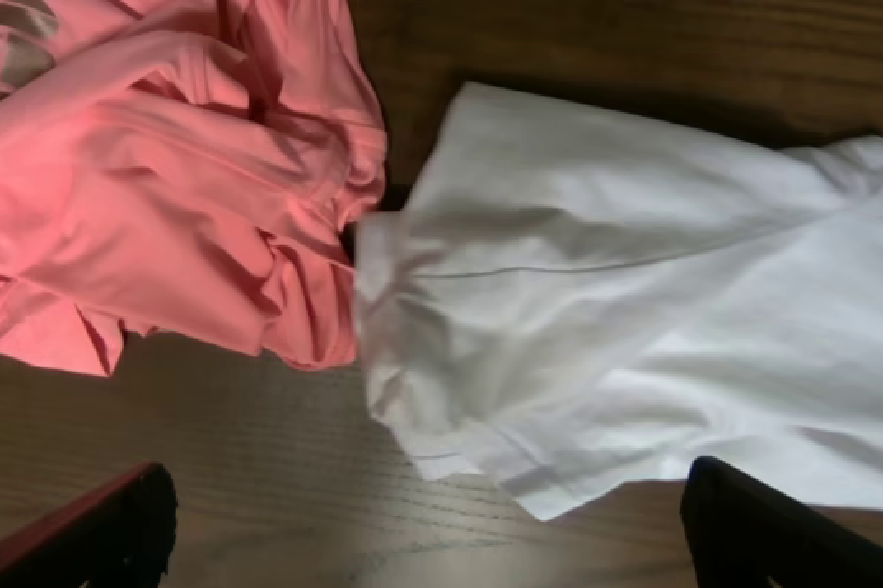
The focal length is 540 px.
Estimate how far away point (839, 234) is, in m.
0.227
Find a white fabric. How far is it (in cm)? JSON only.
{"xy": [649, 287], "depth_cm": 21.6}
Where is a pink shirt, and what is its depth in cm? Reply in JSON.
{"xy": [134, 205], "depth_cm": 21.2}
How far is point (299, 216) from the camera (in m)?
0.209
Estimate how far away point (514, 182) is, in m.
0.211
